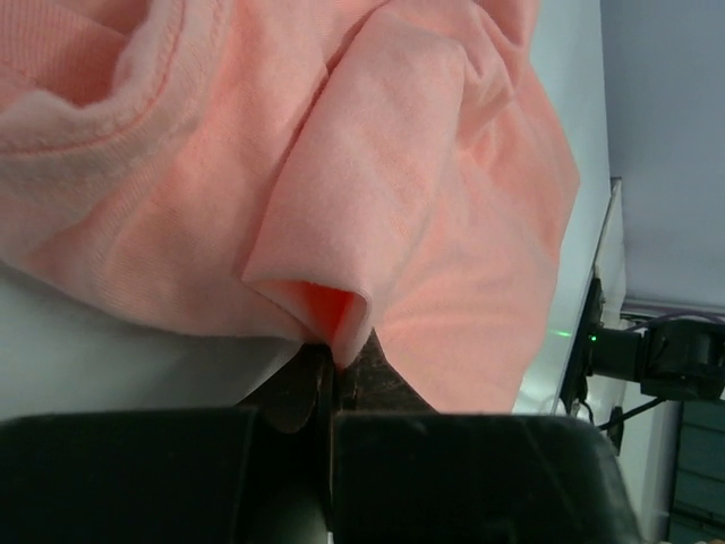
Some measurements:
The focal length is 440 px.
> Work out how far pixel (684, 518) is from the camera's viewpoint.
The distance between the lens and pixel (684, 518) is 195.6 centimetres.
> Camera distance of pixel (537, 360)?
Measured from the camera, pixel (537, 360) is 41.3 centimetres away.
> How far does pixel (568, 381) lie from the point of view of this shot?
The picture puts pixel (568, 381) at a depth of 54.3 centimetres.
